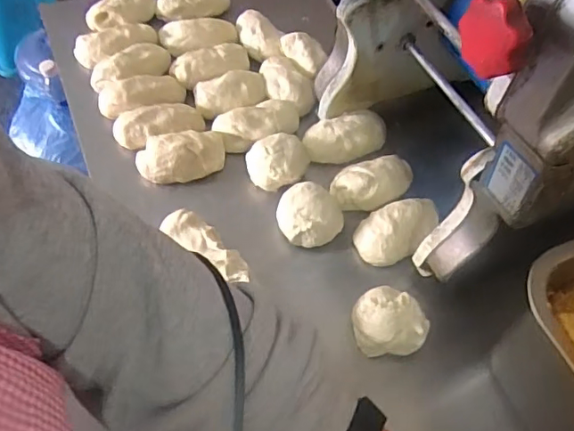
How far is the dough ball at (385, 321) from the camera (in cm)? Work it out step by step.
Endpoints: (351, 321), (429, 322)
Real span ~ 7.4 cm
Apparent span = sqrt((429 - 351)**2 + (322 - 321)**2) = 78 px
Focal length ~ 540 px
Distance = focal length * real span / apparent span = 540 * 7.4 / 78 = 51.2 cm
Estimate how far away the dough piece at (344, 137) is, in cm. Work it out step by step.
Endpoints: (306, 149), (385, 126)
Real span ~ 9.7 cm
Apparent span = sqrt((385 - 306)**2 + (149 - 126)**2) = 82 px
Distance = focal length * real span / apparent span = 540 * 9.7 / 82 = 63.9 cm
